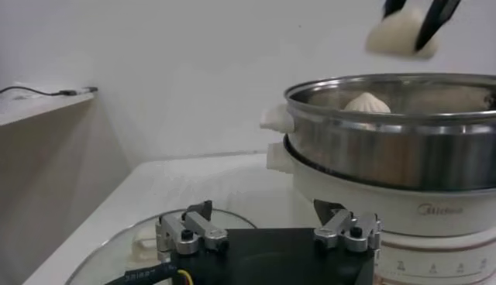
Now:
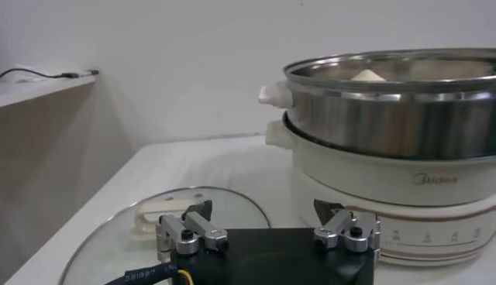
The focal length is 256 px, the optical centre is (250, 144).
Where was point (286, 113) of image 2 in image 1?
[287, 136]
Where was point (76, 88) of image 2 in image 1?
[73, 105]
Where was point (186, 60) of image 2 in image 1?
[185, 79]
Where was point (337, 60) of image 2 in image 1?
[337, 82]
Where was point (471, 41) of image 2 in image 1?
[465, 63]
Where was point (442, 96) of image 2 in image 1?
[443, 129]
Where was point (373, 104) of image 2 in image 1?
[375, 134]
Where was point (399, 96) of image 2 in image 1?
[400, 127]
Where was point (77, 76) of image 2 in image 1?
[75, 93]
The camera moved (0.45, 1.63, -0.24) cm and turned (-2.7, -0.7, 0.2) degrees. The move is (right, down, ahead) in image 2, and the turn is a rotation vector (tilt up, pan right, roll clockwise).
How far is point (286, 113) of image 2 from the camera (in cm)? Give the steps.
Same point in image 1: (287, 136)
Lens distortion: small
With the camera's turn undone = (287, 136) rotated by (2.7, 0.7, -0.2) degrees = (290, 124)
Shift in y = 124 - 113 = 11 px
Pixels from centre = 124 - 144 = -20 px
Depth = (focal length * move down - pixels from centre * move ahead) / shift = (256 * 1.63 - (-20) * (-0.24)) / 11 = (417.28 - 4.8) / 11 = 412.48 / 11 = 37.5 cm
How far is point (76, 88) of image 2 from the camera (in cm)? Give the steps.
Same point in image 1: (73, 105)
Lens distortion: small
With the camera's turn undone = (73, 105) rotated by (2.7, 0.7, -0.2) degrees = (76, 94)
Shift in y = 94 - 88 = 6 px, too small to triangulate
Depth: about 68.9 cm
